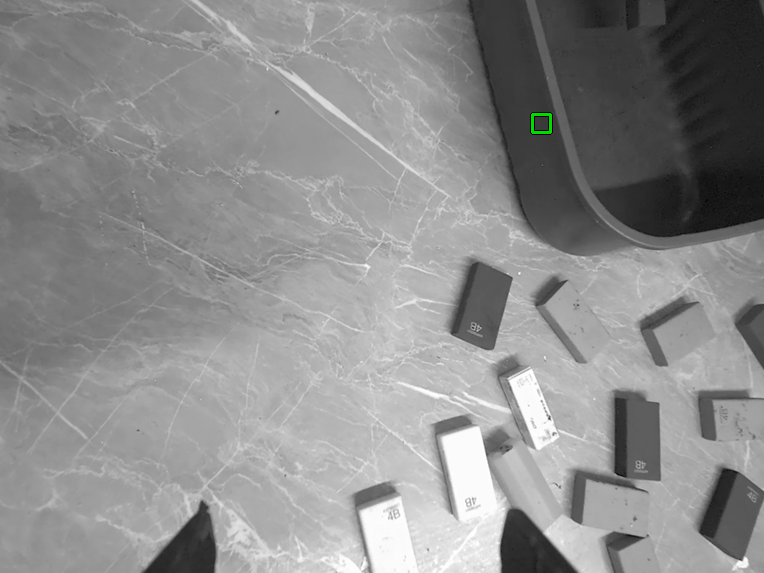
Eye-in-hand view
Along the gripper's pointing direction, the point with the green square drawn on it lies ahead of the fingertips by 6.9 inches.
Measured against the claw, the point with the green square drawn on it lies right.
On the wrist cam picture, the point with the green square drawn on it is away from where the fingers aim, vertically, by 2.5 inches up.
